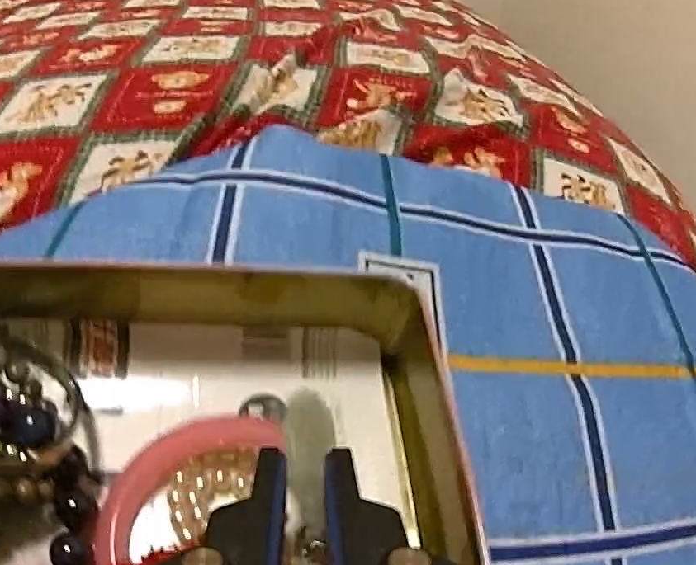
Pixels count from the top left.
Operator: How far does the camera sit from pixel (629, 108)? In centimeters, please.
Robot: 132.7 centimeters
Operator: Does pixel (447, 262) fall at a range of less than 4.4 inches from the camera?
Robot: Nope
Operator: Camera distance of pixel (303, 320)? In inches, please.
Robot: 7.0 inches
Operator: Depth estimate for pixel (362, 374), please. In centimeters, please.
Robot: 18.3 centimeters
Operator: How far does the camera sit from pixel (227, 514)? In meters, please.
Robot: 0.088 meters
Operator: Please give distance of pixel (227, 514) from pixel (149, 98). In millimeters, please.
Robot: 319 millimeters
